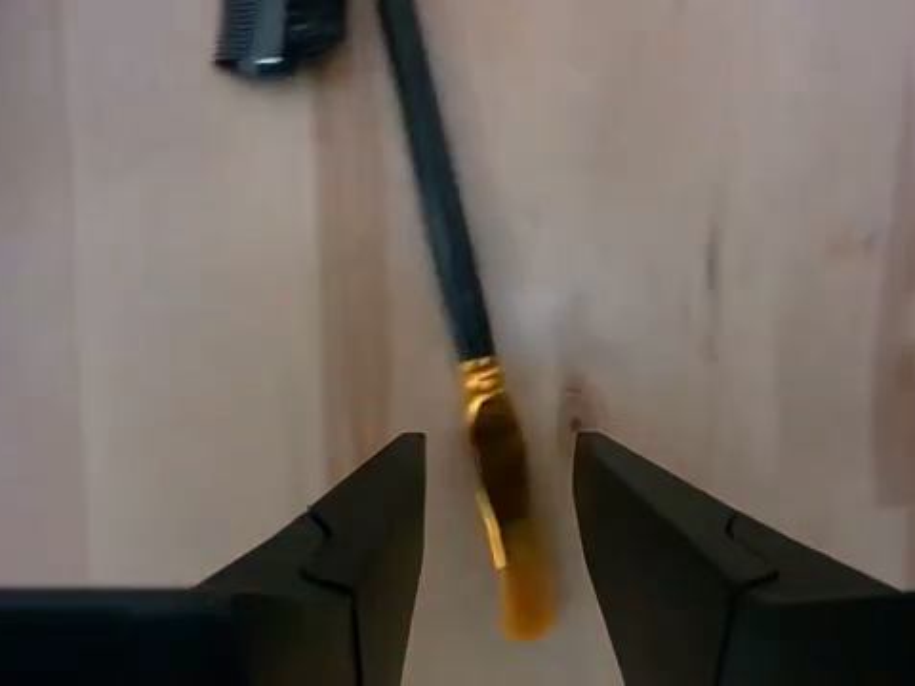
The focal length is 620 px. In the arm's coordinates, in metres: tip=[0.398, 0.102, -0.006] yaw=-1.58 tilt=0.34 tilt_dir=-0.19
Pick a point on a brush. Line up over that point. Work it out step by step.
Brush: at (496, 441)
Going straight down, the gripper lands at: (502, 451)
Offset right in the picture ≈ -0.001 m
Offset up in the picture ≈ 0.002 m
Picture right, in the arm's axes = (cos(yaw), sin(yaw)) = (cos(-1.58), sin(-1.58)) = (-0.009, -1.000)
Picture up, in the arm's axes = (-sin(yaw), cos(yaw)) = (1.000, -0.009)
Move = offset right × picture right + offset up × picture up = -0.001 × (-0.009, -1.000) + 0.002 × (1.000, -0.009) = (0.002, 0.001) m
New position = tip + move = (0.398, 0.102) + (0.002, 0.001) = (0.400, 0.103) m
Length of the move = √(0.002² + 0.001²) = 0.002 m
Lined up already (within 0.02 m)? 0.002 < 0.02, so yes
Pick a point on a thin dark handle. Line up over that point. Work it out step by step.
Thin dark handle: at (441, 208)
Going straight down, the gripper lands at: (502, 451)
Offset right in the picture ≈ -0.011 m
Offset up in the picture ≈ 0.045 m
Picture right, in the arm's axes = (cos(yaw), sin(yaw)) = (cos(-1.58), sin(-1.58)) = (-0.009, -1.000)
Picture up, in the arm's axes = (-sin(yaw), cos(yaw)) = (1.000, -0.009)
Move = offset right × picture right + offset up × picture up = -0.011 × (-0.009, -1.000) + 0.045 × (1.000, -0.009) = (0.045, 0.011) m
New position = tip + move = (0.398, 0.102) + (0.045, 0.011) = (0.443, 0.113) m
Length of the move = √(0.045² + 0.011²) = 0.046 m
Lined up already (within 0.02 m)? 0.046 ≥ 0.02, so no
